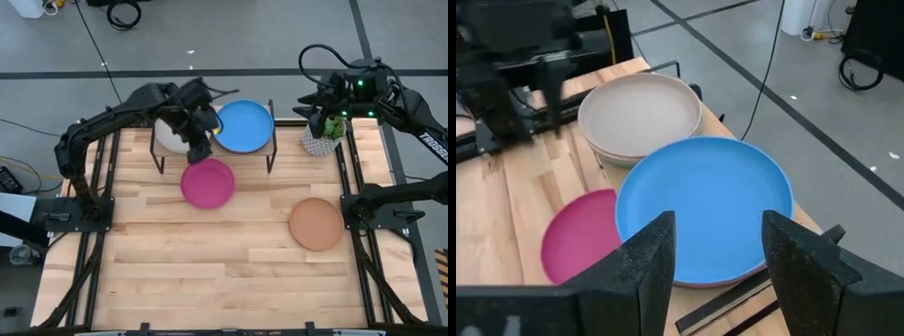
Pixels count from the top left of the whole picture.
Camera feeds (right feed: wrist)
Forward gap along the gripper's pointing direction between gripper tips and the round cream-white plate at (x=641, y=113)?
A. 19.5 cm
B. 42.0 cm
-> B
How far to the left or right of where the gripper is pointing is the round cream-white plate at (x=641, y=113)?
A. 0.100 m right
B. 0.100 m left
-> B
